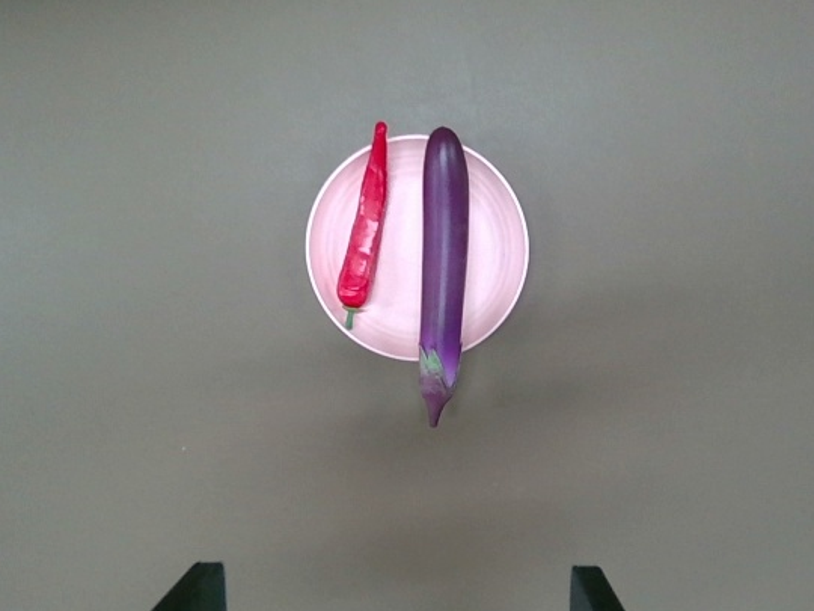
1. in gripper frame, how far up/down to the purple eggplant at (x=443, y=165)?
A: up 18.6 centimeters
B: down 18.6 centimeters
A
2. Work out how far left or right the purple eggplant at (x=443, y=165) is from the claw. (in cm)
Right 1.5 centimeters
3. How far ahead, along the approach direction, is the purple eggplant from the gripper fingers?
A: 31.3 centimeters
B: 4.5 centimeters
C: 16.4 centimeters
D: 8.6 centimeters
A
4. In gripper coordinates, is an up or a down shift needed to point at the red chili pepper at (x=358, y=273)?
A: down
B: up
B
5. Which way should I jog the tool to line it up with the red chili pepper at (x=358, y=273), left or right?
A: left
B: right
A
